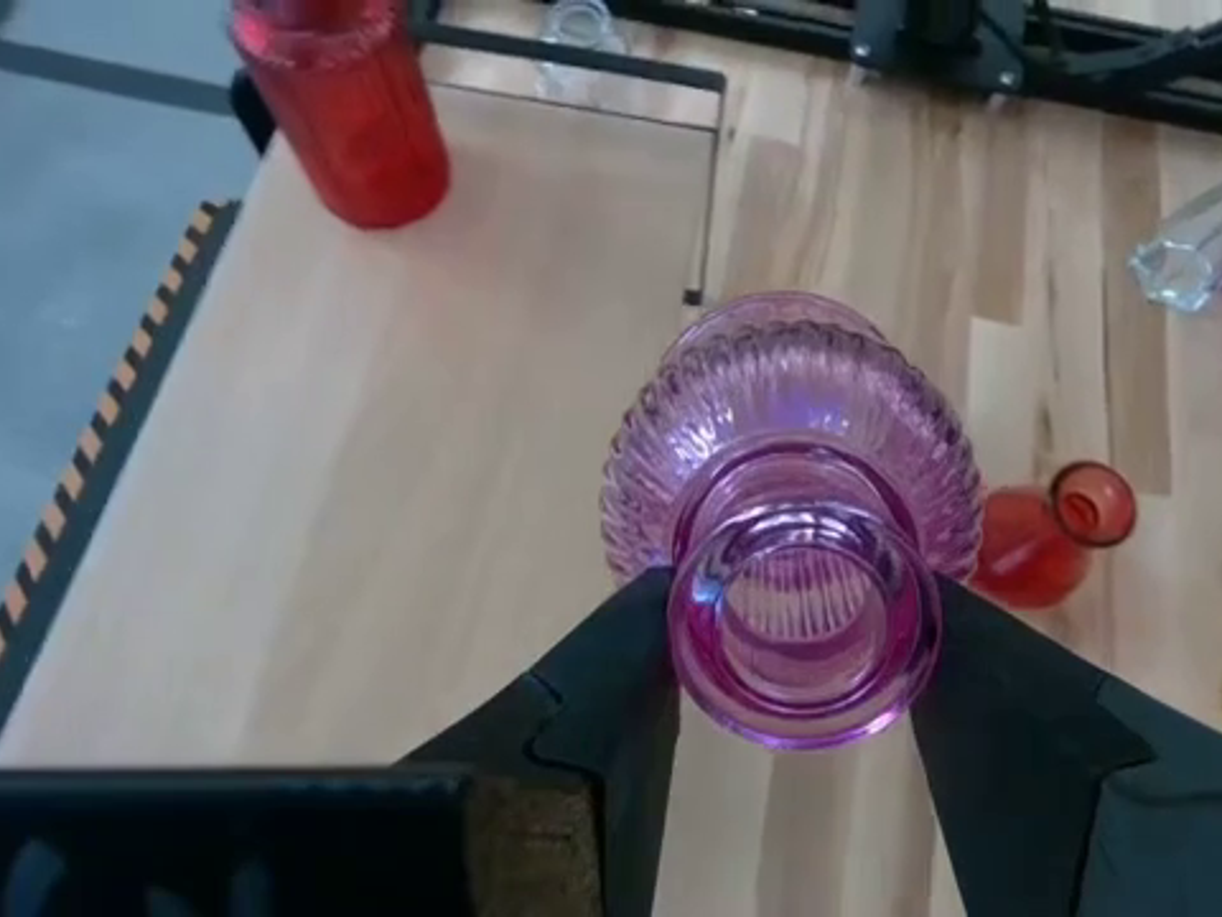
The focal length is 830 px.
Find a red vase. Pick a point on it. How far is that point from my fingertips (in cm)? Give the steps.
Where the fingertips would meet: at (804, 610), depth ≈ 11.0 cm
Red vase: at (1065, 520), depth ≈ 39.1 cm
Forward = object depth - fingertip depth = 39.1 - 11.0 = 28.1 cm
Right of the fingertips ≈ 15.0 cm
Down from the fingertips ≈ 0.7 cm
Total distance = sqrt(forward^2 + right^2 + down^2) = sqrt(28.1^2 + 15.0^2 + 0.7^2) = 31.9 cm
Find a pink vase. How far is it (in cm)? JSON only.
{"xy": [787, 472], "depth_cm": 10.3}
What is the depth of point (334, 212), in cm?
35.2
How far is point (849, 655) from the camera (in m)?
0.09
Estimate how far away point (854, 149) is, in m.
0.59
